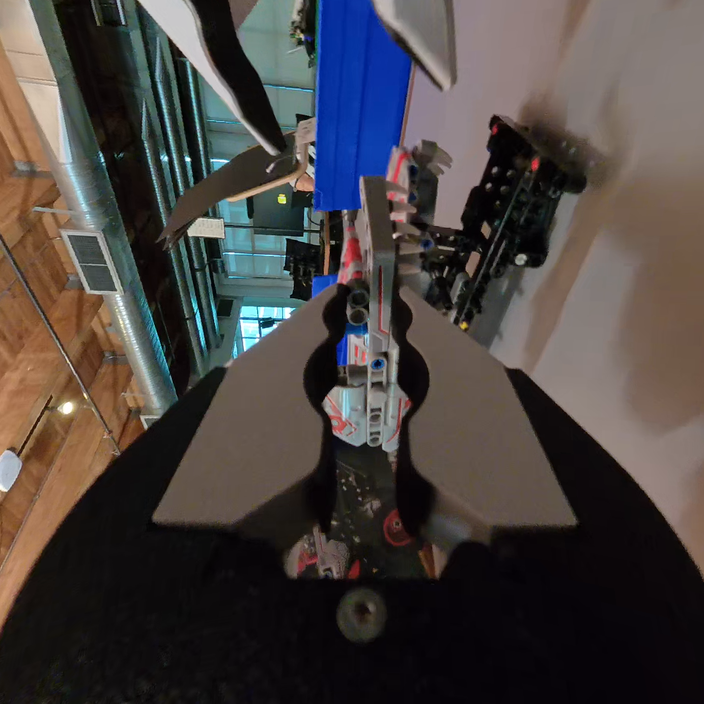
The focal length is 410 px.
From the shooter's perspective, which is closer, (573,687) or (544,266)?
(573,687)

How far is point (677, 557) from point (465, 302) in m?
0.16

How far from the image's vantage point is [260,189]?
1.02 m

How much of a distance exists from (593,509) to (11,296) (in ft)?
16.00

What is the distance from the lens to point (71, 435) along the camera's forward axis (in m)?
4.80

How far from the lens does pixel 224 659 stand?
0.159ft

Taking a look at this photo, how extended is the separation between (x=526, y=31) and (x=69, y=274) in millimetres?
5537

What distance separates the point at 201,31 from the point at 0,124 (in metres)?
4.82

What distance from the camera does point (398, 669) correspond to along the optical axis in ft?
0.15

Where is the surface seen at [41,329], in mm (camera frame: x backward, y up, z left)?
(-4201, 244, 3081)

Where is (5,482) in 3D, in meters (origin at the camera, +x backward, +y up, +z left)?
(-3.196, -0.955, 2.562)

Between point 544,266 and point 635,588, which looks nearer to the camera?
point 635,588

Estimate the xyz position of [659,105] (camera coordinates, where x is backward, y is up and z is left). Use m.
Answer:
(-0.123, 0.079, -0.098)

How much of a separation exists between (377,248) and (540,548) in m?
0.10

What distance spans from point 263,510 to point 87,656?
0.03 meters

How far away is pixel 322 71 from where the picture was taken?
1.405ft

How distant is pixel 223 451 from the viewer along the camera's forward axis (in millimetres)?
78

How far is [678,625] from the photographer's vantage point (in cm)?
5.3

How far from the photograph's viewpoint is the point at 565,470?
73 millimetres

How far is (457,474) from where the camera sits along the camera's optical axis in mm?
73
